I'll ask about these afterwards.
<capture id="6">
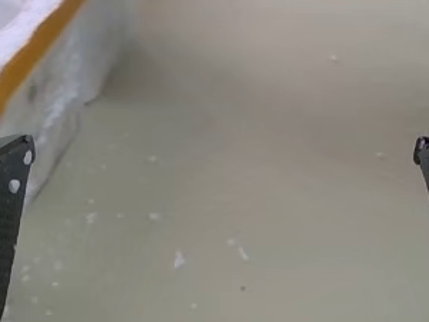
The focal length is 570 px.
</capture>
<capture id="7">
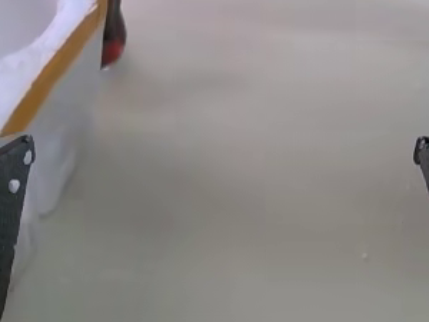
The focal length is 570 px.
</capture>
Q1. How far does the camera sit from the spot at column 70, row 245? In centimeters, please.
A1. 28

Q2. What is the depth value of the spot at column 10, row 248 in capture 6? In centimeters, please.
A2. 9

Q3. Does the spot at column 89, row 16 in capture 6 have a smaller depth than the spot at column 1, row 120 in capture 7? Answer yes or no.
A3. no

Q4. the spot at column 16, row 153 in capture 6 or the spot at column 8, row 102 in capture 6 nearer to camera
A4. spot at column 16, row 153 in capture 6

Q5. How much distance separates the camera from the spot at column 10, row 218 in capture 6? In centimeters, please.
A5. 9

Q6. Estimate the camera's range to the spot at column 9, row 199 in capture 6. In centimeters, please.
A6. 9

